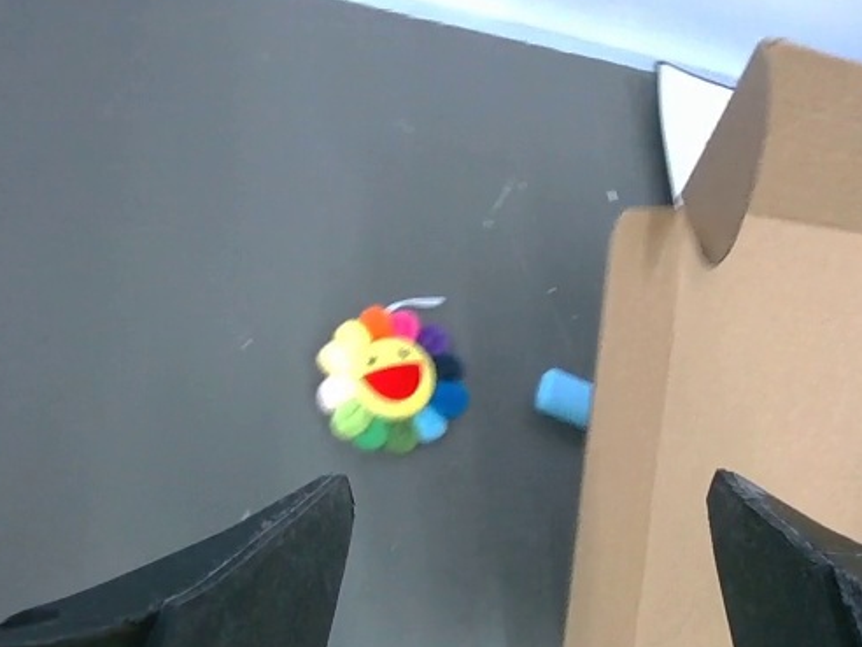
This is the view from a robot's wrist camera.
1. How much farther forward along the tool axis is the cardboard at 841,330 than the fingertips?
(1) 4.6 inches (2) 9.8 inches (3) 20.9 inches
1
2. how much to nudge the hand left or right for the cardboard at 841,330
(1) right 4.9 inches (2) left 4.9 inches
1
